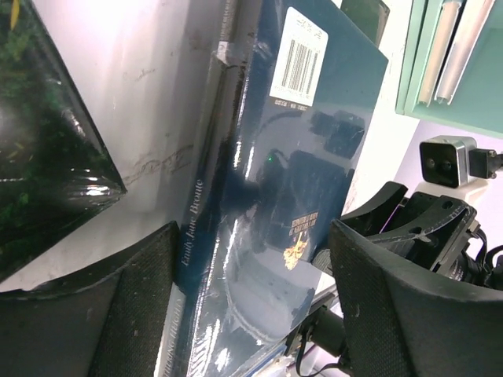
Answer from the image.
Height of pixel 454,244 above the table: 12.7 centimeters.
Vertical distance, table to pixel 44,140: 1.5 centimeters.
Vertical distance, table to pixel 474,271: 15.3 centimeters.
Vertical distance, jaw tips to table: 3.8 centimeters.
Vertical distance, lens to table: 10.5 centimeters.
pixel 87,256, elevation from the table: 0.0 centimeters.
